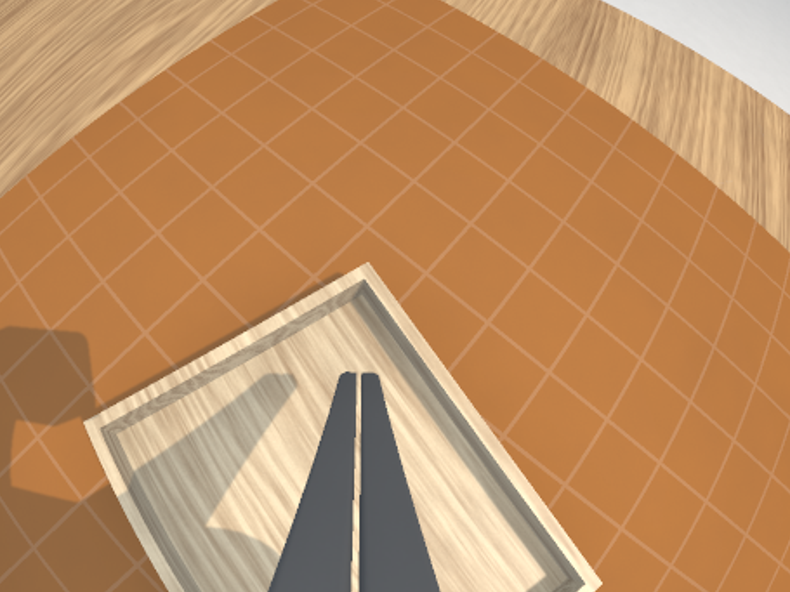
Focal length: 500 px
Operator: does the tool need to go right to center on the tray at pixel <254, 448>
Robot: No
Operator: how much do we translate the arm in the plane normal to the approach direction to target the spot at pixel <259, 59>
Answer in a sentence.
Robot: Go 4.8 cm left and 8.3 cm up.
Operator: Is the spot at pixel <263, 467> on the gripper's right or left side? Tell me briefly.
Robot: Left!
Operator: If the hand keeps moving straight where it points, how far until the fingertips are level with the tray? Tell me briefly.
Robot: 1.4 cm more.
